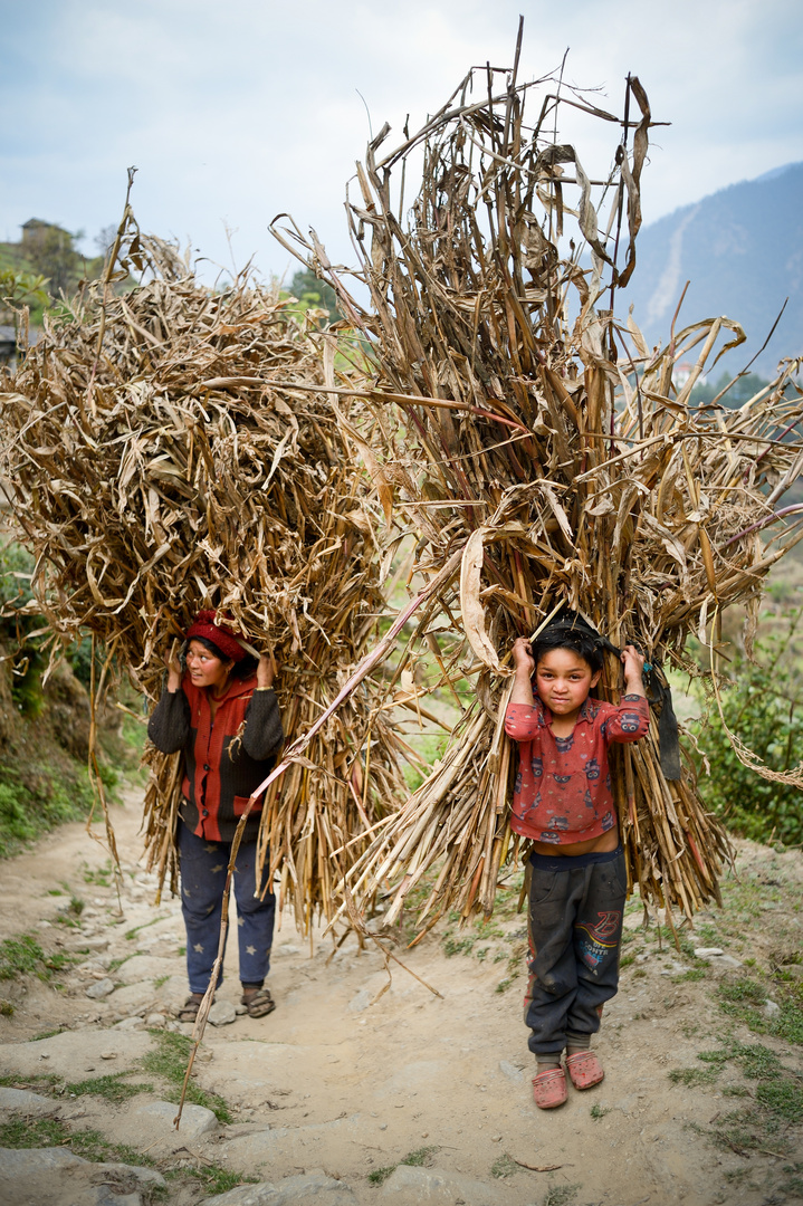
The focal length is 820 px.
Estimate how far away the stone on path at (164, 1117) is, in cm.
206.8
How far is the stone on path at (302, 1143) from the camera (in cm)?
204.7
